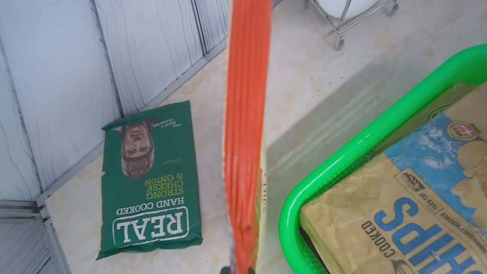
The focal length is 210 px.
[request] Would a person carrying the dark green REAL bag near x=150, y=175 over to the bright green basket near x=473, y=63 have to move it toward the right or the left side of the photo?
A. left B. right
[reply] B
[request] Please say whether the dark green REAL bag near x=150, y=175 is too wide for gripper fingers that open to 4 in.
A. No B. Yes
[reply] B
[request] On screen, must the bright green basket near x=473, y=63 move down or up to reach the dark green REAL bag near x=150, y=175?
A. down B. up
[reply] A
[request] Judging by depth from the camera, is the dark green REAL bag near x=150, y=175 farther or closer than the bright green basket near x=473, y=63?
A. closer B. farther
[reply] B
